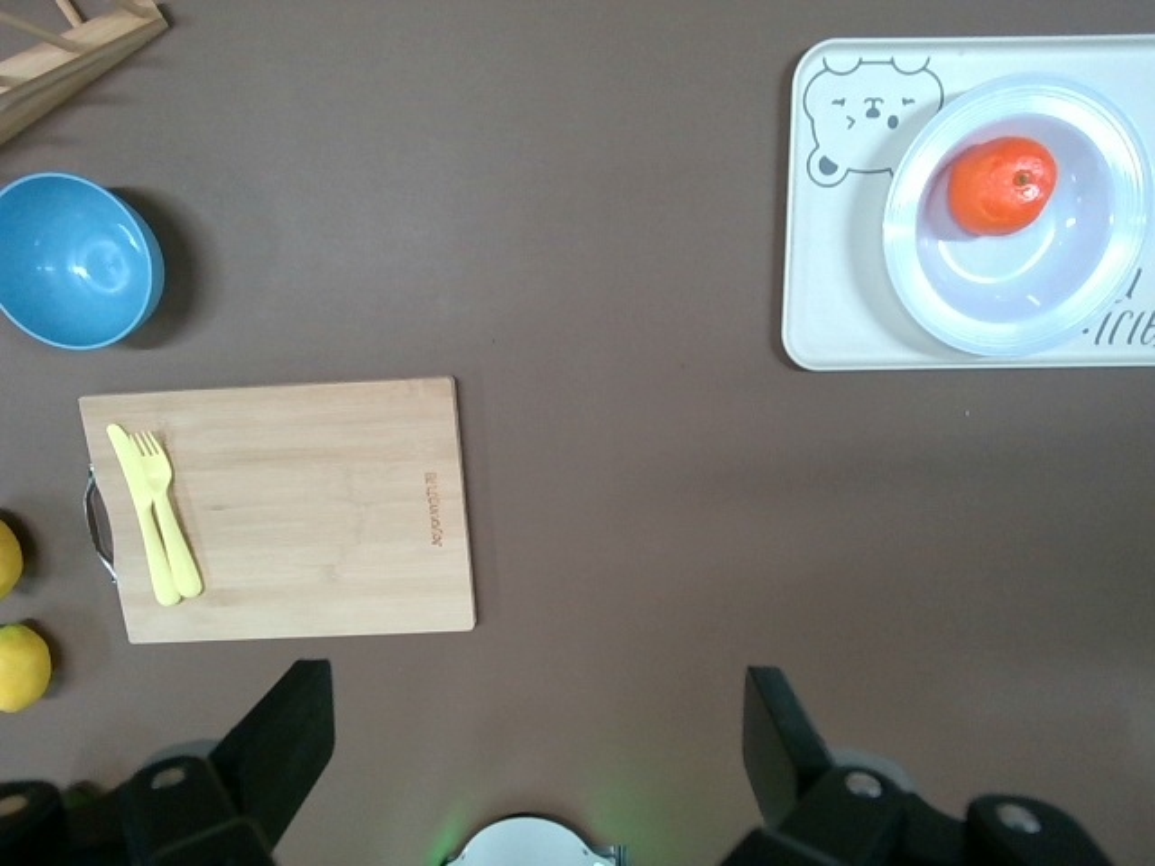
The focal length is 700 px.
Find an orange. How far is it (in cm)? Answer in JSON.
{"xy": [1004, 186], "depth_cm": 53.4}
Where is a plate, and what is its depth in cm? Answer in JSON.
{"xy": [1083, 287], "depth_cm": 60.5}
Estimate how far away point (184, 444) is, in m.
0.616
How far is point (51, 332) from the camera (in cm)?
56.7
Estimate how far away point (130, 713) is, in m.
0.690
